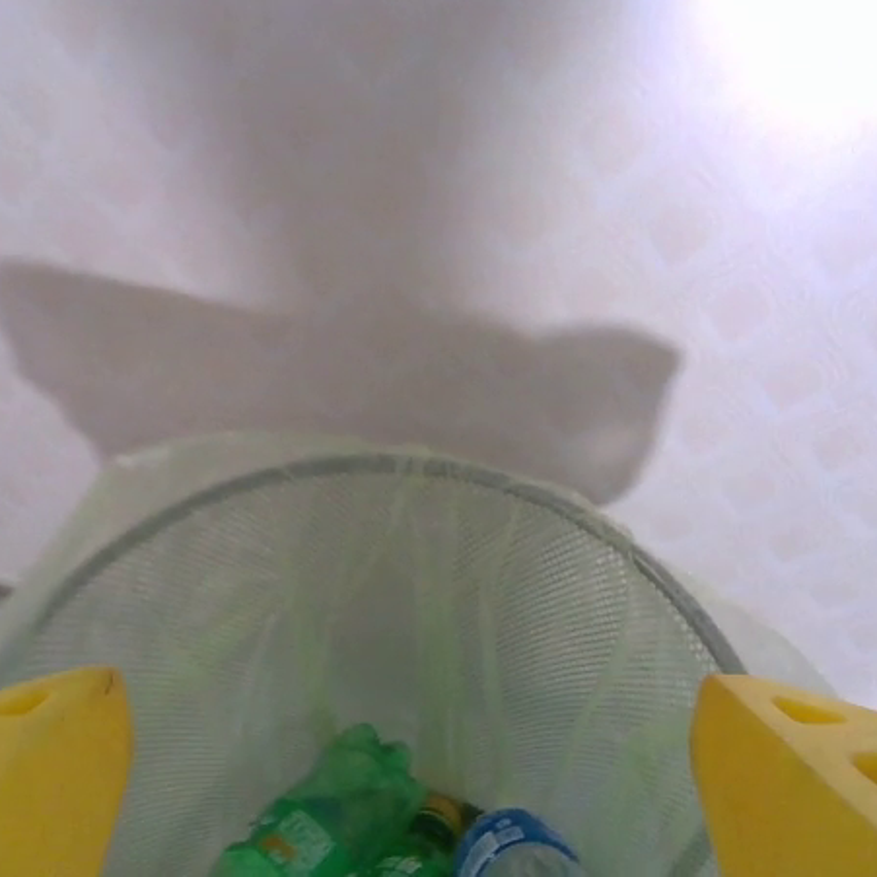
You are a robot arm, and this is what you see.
Q: Are your fingers closer to the bin seen at (368,469) or the green bottle seen at (319,819)?
[A] the bin [B] the green bottle
A: A
Q: Where does the blue cap seen at (508,842) sit laterally compared with the fingertips?
[A] 4.8 cm right [B] 4.8 cm left
A: A
Q: 10 cm forward along the gripper axis — would that still leave it short of the blue cap seen at (508,842)?
[A] No [B] Yes
A: B
